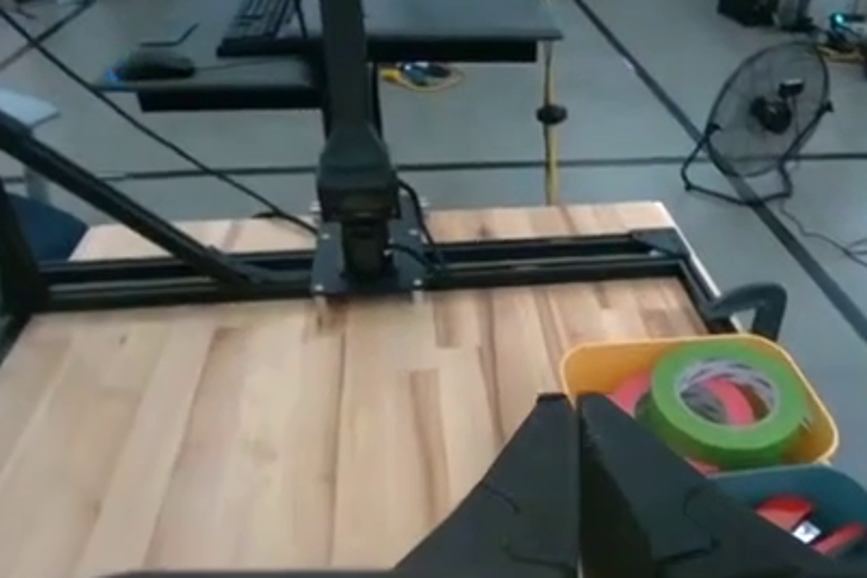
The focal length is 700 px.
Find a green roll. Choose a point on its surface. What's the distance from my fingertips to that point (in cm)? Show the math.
Where the fingertips would meet: at (575, 424), depth: about 10.9 cm
Green roll: at (732, 447), depth: about 51.8 cm
Ahead = object depth - fingertip depth = 51.8 - 10.9 = 40.9 cm
Right of the fingertips: about 15.6 cm
Down from the fingertips: about 8.7 cm
Distance = sqrt(ahead^2 + right^2 + down^2) = sqrt(40.9^2 + 15.6^2 + 8.7^2) = 44.6 cm
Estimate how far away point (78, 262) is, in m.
0.801
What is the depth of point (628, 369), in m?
0.617
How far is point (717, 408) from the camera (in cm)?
57.6
